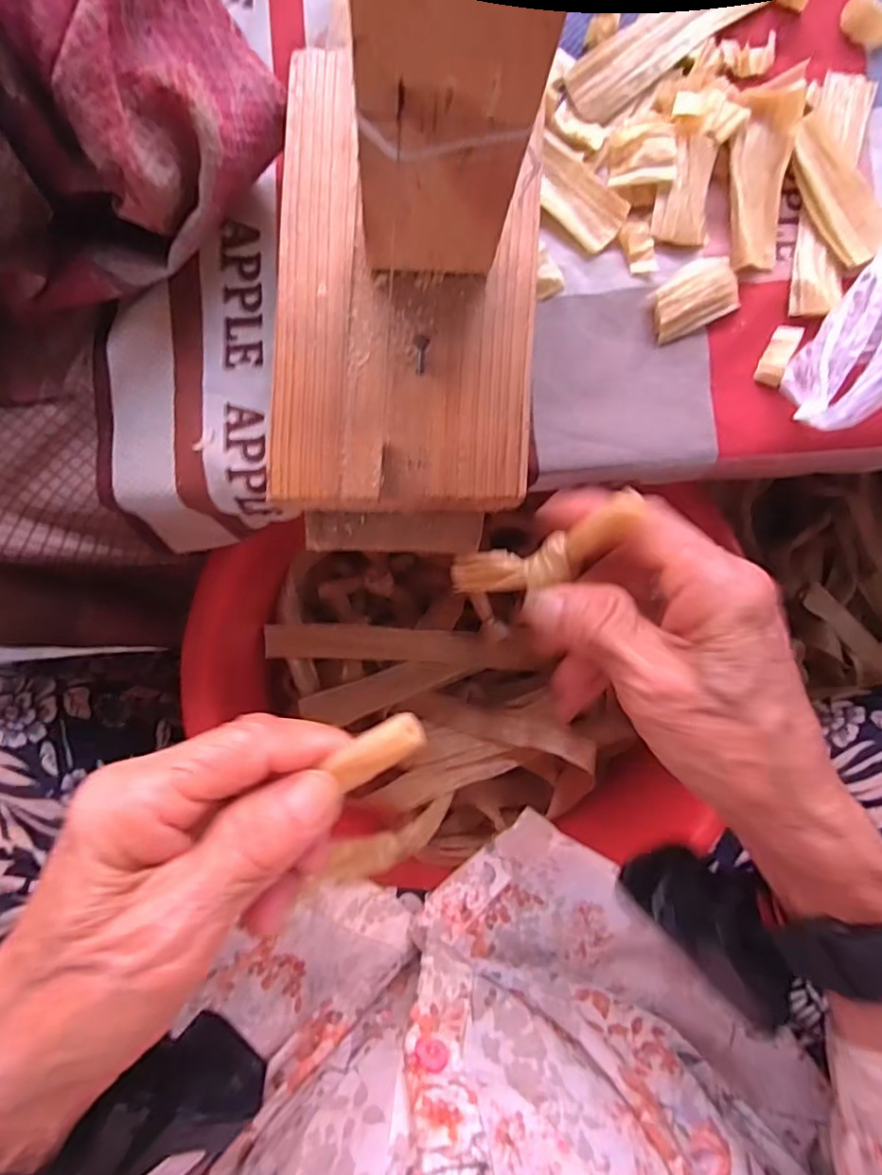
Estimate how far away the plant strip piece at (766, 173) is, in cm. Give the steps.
Edges: (776, 80), (740, 272)
Actual span ≈ 8.1 cm
Apparent span = √((776 - 740)² + (272 - 80)²) = 195 px
Focal length ≈ 600 px
Distance from the camera = focal length · actual span / apparent span = 600 · 8.1 / 195 = 24.9 cm
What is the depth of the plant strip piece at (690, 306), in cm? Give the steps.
Edges: (651, 319), (737, 277)
Actual span ≈ 3.9 cm
Apparent span = √((737 - 651)² + (319 - 277)²) = 96 px
Distance from the camera = focal length · actual span / apparent span = 600 · 3.9 / 96 = 24.4 cm
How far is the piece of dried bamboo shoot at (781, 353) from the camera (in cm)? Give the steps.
Edges: (792, 326), (762, 385)
Actual span ≈ 2.8 cm
Apparent span = √((792 - 762)² + (385 - 326)²) = 66 px
Distance from the camera = focal length · actual span / apparent span = 600 · 2.8 / 66 = 25.5 cm
